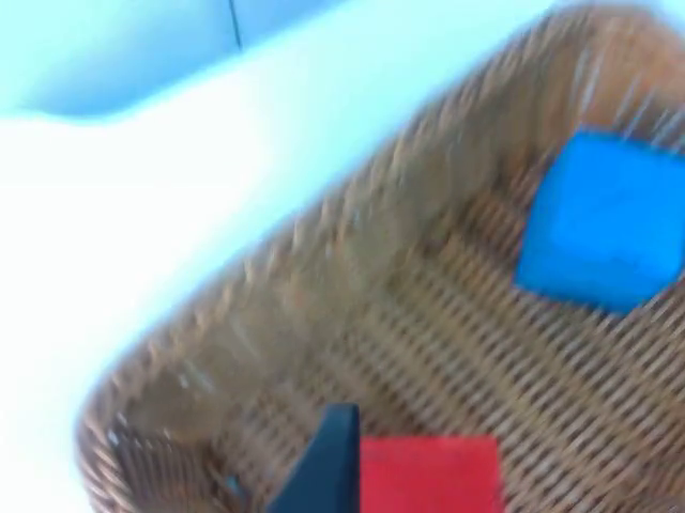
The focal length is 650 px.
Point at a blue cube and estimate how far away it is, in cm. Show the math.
Pixel: (602, 223)
Opposite edges: (590, 302), (630, 144)
Size in the image = sqrt((630 - 590)**2 + (302 - 144)**2) = 163 px
Physical size ~ 6.7 cm
Distance = focal length * physical size / size in the image = 650 * 6.7 / 163 = 26.7 cm
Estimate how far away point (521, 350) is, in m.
0.286
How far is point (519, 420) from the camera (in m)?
0.276
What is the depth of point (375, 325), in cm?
28.9
